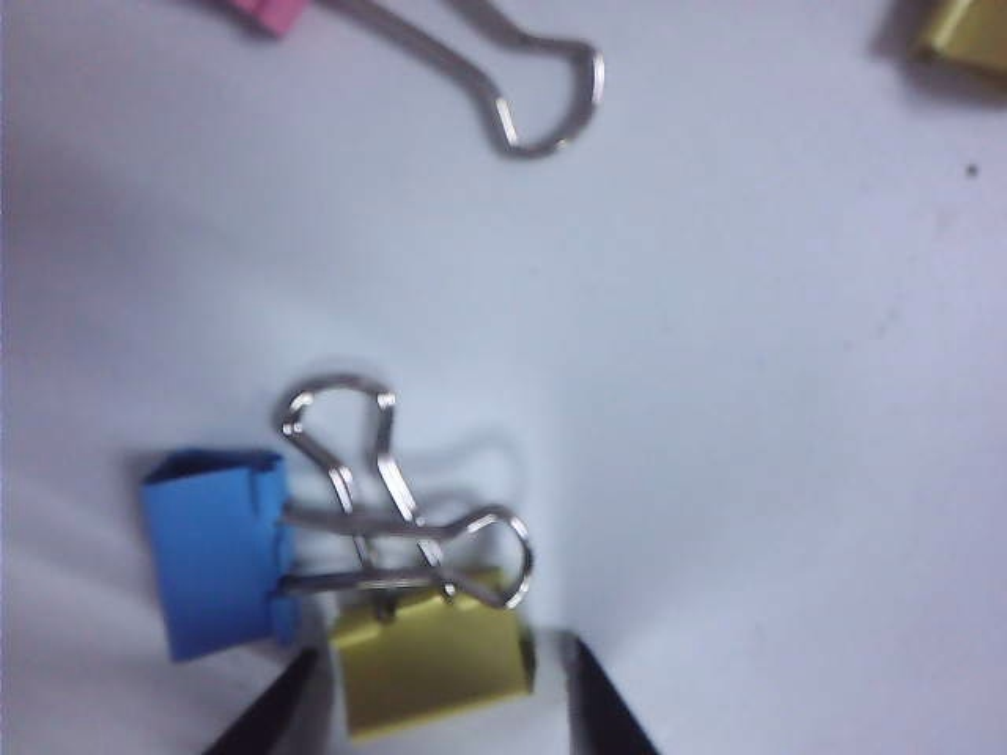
Tell me the distance between the camera and the blue clip located at <213, 551>. Use inches. -> 3.5
Longest side of the blue clip located at <213, 551> — how long, in inches? -> 1.0
Find the distance between the blue clip located at <213, 551> and the yellow clip located at <433, 669>. Use inches. -> 1.3
depth from camera for the yellow clip located at <433, 669>
Use inches. -> 3.7
